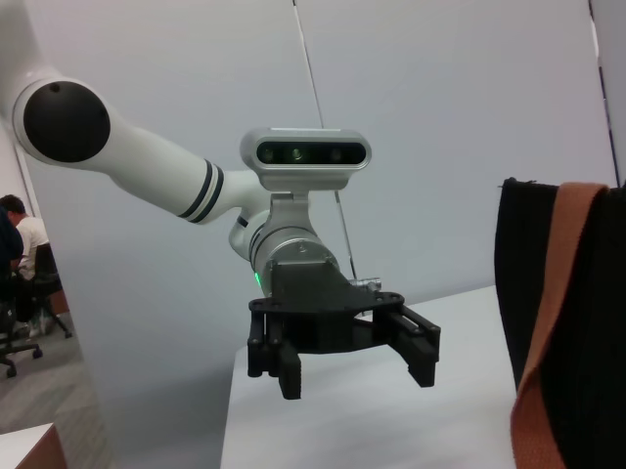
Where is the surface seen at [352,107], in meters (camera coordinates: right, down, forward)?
(0.045, -0.177, 0.817)

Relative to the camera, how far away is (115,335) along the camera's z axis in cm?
82.8

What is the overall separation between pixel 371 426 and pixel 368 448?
0.037m

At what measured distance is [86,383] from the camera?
3063 millimetres

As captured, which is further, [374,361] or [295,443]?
[374,361]

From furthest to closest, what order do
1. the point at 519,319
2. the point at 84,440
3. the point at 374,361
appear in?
the point at 84,440 > the point at 374,361 > the point at 519,319

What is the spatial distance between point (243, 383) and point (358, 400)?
0.167 meters

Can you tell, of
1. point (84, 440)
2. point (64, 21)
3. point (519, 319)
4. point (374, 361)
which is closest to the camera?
point (519, 319)

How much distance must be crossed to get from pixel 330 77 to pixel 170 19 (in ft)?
0.728

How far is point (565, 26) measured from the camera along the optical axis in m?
0.827

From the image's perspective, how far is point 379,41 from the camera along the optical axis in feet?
2.655

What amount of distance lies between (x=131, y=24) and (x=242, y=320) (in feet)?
1.389

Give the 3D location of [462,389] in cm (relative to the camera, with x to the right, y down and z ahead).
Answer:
(12.9, 13.9, 53.8)

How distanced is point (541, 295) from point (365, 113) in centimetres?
56.9

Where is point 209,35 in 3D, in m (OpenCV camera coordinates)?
(-0.146, -0.265, 0.789)

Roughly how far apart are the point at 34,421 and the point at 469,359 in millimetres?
2623

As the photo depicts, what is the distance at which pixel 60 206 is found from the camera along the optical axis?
2.619 ft

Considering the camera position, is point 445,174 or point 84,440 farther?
point 84,440

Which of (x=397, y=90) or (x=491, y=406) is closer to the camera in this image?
(x=491, y=406)

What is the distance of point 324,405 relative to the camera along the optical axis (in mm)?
566

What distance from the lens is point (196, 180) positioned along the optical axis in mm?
531

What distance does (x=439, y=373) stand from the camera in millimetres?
581

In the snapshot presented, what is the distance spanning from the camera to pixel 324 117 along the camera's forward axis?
816mm
